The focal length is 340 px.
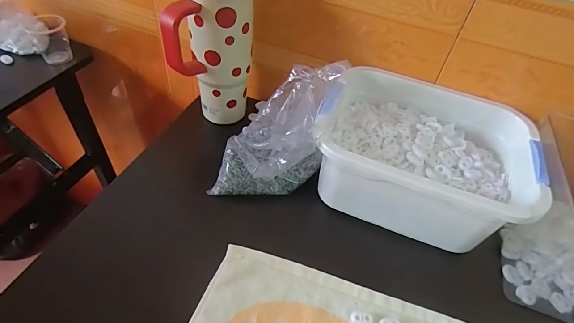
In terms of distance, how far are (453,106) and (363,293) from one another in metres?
0.281

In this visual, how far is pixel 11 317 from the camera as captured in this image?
357 millimetres

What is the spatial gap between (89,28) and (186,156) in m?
0.372

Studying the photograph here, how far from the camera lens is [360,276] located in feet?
1.581

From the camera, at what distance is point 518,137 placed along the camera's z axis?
0.426m

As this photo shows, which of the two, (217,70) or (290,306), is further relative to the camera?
(217,70)

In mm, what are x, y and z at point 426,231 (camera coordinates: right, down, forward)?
(164, 83, 401)

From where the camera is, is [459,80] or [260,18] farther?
[260,18]

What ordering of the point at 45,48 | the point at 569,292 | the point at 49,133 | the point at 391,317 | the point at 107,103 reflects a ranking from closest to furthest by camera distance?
the point at 391,317 → the point at 569,292 → the point at 45,48 → the point at 107,103 → the point at 49,133

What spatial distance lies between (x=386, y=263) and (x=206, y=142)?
0.338 meters

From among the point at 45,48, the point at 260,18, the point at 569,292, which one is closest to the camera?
the point at 569,292

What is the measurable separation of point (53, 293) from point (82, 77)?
2.021ft

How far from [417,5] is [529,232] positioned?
1.058ft

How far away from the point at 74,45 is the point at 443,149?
668 millimetres

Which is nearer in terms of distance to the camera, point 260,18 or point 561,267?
point 561,267

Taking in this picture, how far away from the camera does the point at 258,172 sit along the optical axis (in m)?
0.425

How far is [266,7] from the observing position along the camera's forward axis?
50.3cm

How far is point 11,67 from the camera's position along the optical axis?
2.038 feet

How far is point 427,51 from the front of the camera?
0.448 meters

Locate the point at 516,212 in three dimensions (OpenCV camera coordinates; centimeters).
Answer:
(22.5, 5.0, 33.6)

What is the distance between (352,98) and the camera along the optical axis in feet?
1.606

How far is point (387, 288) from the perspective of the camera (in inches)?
18.69

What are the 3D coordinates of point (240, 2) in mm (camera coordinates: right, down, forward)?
(-57, -192, 415)
